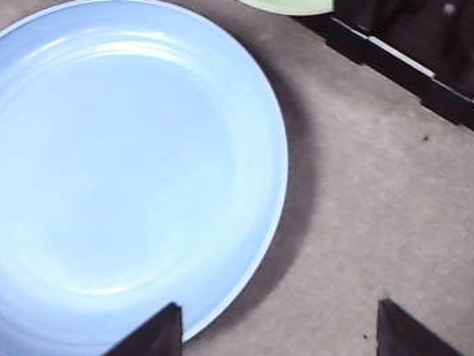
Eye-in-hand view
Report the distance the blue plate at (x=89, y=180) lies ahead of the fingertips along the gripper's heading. 19.8 centimetres
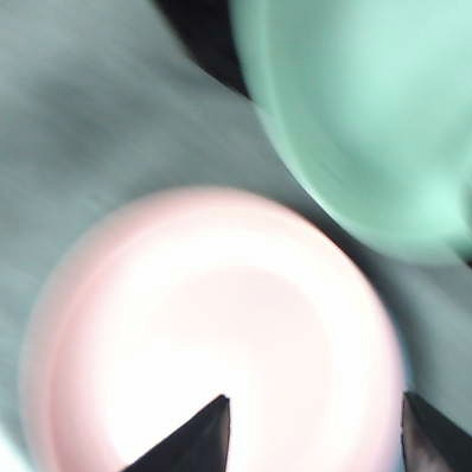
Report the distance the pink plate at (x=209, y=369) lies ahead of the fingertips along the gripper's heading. 16.7 centimetres
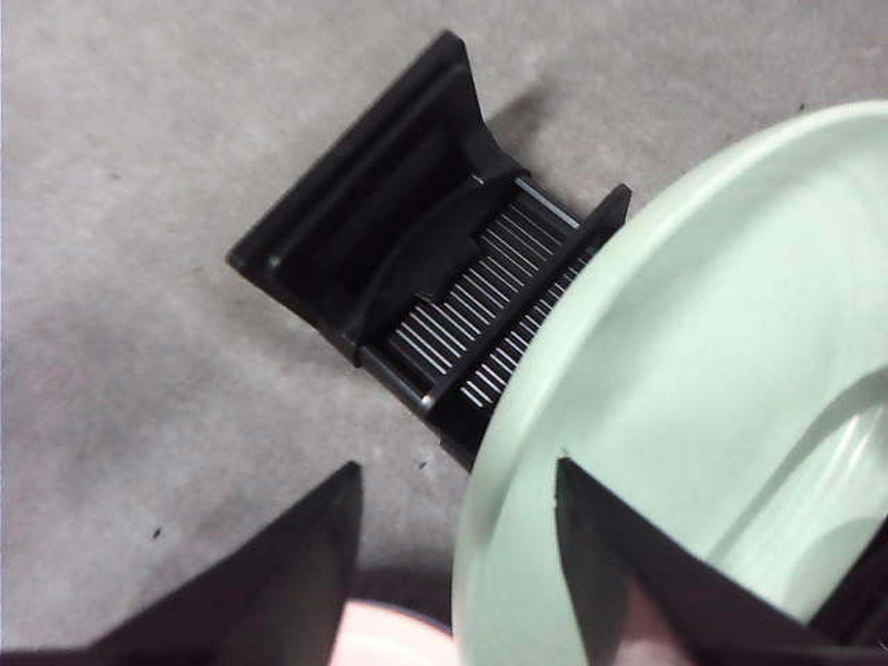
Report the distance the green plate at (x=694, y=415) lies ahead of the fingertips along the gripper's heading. 5.3 centimetres
